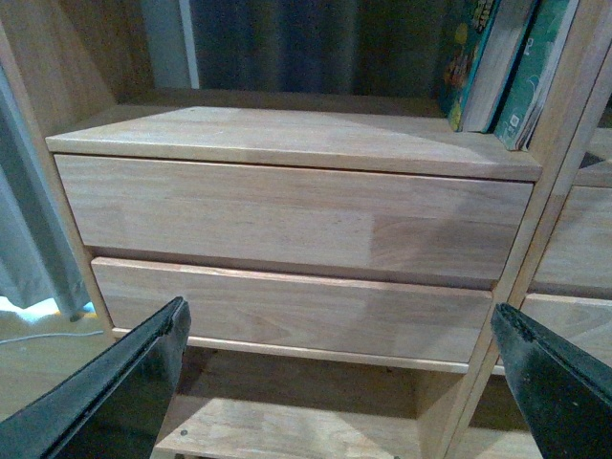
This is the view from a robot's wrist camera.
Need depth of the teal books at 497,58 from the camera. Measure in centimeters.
43.4
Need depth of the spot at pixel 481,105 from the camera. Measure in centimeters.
46.4
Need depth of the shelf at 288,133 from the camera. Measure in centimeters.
47.0
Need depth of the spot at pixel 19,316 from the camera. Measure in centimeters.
124.5
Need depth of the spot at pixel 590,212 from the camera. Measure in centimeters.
40.8
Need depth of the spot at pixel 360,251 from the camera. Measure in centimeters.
46.8
